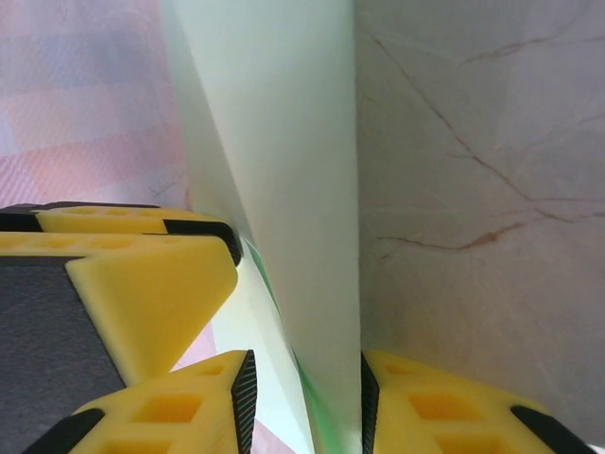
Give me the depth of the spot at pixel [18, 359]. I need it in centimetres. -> Looks like 7.6 cm.
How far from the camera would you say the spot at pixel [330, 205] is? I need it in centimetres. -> 9.0 cm or so.
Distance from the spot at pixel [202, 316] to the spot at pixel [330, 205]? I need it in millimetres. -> Close to 43 mm.
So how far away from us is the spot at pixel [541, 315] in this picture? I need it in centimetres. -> Roughly 6.6 cm from the viewpoint.
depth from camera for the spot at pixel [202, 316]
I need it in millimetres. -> Close to 96 mm.
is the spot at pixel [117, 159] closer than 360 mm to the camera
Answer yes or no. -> Yes
